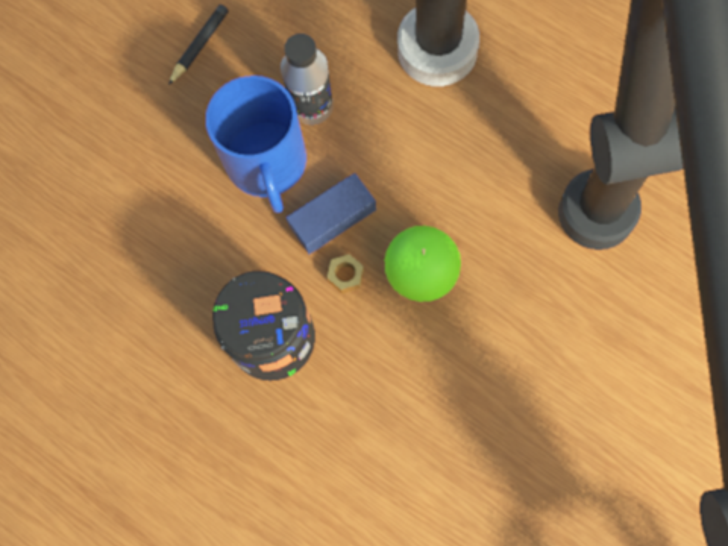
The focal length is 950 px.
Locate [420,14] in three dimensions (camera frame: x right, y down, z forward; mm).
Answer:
(55, -250, 909)

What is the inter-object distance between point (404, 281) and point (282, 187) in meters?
0.171

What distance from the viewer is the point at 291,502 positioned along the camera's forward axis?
0.884m

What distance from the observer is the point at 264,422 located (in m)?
0.906

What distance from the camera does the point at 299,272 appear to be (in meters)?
0.946

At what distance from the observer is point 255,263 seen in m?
0.950

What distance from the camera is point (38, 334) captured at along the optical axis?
3.079 ft

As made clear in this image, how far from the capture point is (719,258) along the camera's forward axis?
0.591m

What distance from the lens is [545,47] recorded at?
3.295 feet

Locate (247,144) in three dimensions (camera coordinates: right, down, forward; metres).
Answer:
(-0.121, -0.134, 0.982)

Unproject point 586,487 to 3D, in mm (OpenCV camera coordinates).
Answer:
(205, 198, 878)

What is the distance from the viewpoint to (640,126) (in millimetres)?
736

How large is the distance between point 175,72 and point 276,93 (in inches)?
6.05

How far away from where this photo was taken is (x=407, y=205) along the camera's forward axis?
0.961 metres
